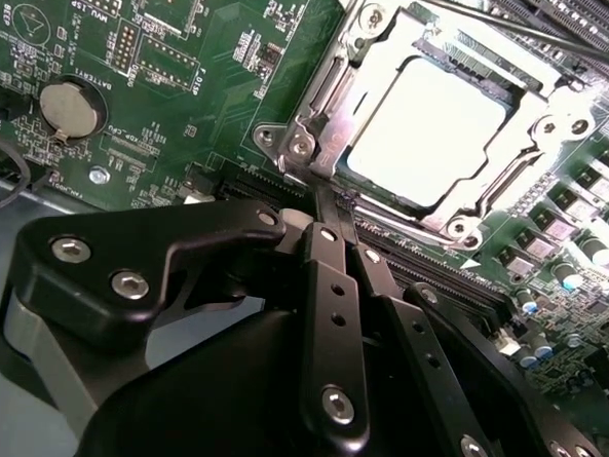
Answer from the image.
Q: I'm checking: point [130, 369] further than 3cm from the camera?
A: Yes
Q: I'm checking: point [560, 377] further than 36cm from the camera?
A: No
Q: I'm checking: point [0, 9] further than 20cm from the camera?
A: No
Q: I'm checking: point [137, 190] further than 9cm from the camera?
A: Yes
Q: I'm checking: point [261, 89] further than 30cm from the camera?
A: No
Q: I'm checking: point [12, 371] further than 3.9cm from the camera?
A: Yes
